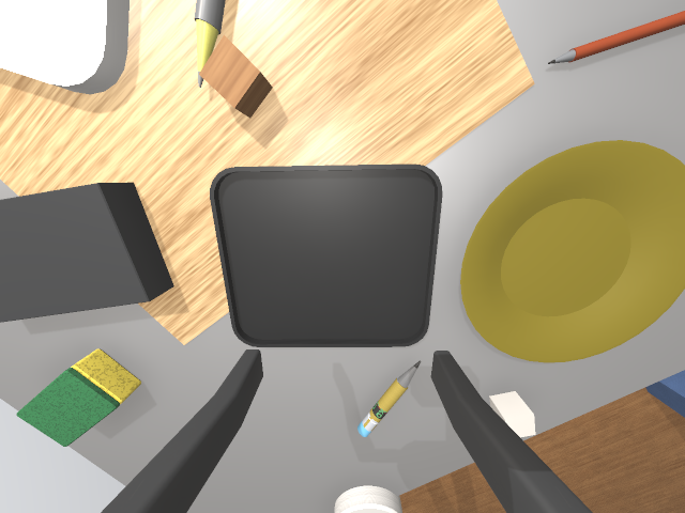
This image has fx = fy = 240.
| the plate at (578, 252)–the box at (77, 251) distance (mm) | 416 |
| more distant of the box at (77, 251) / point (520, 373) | point (520, 373) |
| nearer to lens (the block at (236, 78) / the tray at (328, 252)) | block |
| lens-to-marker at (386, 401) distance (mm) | 258 |
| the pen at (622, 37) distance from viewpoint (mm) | 167 |
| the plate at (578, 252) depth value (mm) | 216 |
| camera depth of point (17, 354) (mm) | 262 |
